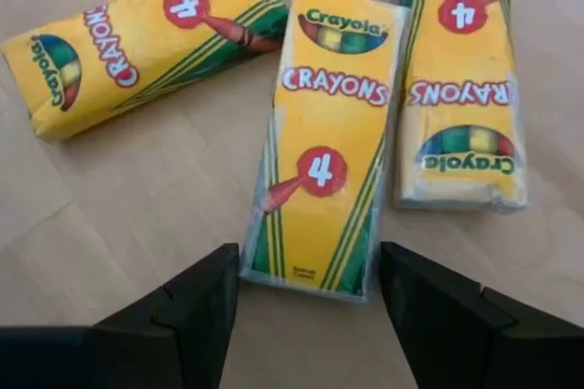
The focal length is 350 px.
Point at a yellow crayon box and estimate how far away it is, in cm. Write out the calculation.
Position in the image: (461, 146)
Endpoints: (402, 105), (518, 105)
Apparent size = 518 - 402 = 116 px
Real size: about 3.3 cm
Depth = focal length * real size / apparent size = 350 * 3.3 / 116 = 10.0 cm
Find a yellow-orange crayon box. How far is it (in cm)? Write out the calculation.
Position in the image: (321, 177)
Endpoints: (268, 132), (384, 154)
Apparent size = sqrt((384 - 268)^2 + (154 - 132)^2) = 118 px
Real size: about 3.3 cm
Depth = focal length * real size / apparent size = 350 * 3.3 / 118 = 9.8 cm
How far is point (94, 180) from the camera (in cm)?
11.6
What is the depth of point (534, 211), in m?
0.107
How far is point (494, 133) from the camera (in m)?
0.097
